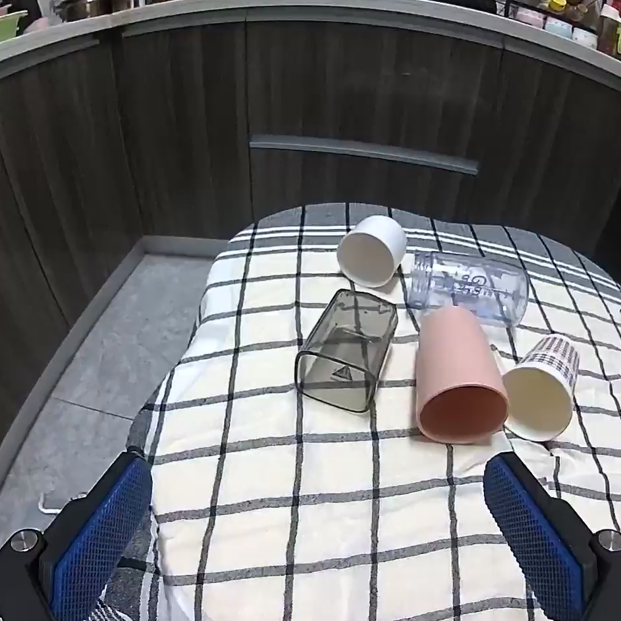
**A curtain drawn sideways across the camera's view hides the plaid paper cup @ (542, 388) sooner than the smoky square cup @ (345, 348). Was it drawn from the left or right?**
Right.

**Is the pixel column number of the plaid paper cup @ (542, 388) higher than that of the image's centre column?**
Yes.

